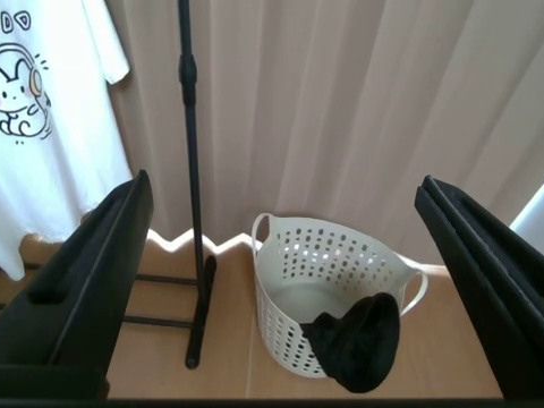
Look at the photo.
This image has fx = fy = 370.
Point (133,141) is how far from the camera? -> 106.2cm
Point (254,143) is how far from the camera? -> 109.4cm
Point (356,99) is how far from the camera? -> 97.0cm
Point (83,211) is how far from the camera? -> 100.0cm
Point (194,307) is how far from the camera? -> 121.8cm
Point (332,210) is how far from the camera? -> 127.1cm
